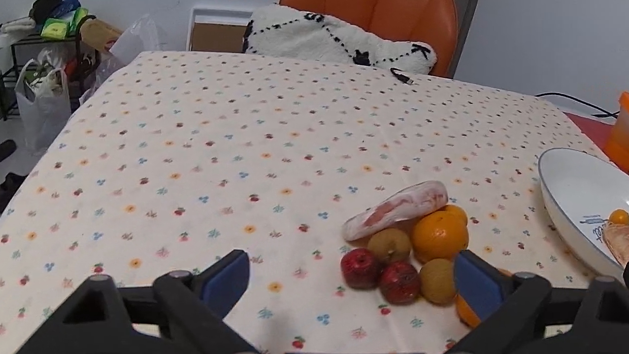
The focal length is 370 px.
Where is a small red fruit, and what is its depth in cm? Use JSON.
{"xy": [361, 269], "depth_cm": 21.1}
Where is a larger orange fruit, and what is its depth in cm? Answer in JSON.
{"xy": [440, 233], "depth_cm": 23.2}
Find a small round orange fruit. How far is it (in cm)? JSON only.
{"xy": [618, 216], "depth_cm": 30.5}
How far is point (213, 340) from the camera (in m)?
0.07
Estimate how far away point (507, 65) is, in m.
1.47
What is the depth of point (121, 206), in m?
0.22
